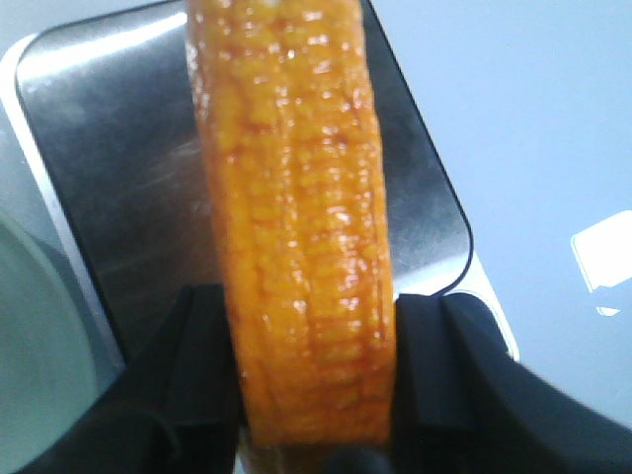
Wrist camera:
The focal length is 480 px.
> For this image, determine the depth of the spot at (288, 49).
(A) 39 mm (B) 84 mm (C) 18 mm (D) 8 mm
B
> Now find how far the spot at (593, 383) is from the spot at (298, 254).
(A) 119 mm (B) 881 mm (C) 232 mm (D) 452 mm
C
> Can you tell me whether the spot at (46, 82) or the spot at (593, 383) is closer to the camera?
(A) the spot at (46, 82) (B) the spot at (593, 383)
A
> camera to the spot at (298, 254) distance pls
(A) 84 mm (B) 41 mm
A
